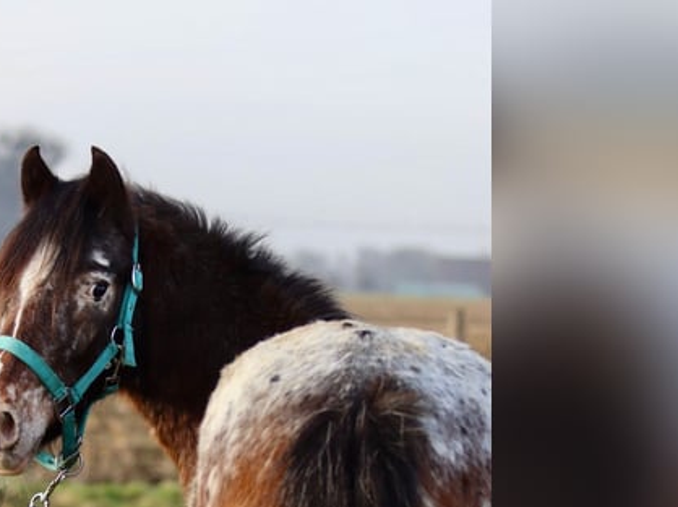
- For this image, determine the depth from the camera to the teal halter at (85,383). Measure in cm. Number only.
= 275.7
